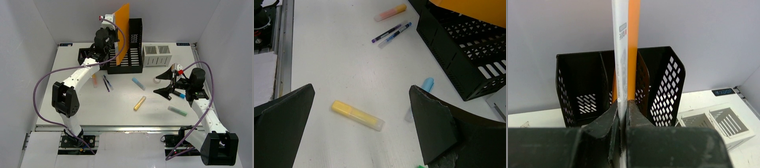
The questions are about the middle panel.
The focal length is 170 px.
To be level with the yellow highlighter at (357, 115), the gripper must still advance 7 centimetres.
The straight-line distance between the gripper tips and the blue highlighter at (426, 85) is 28 centimetres.
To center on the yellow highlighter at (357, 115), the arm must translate left.
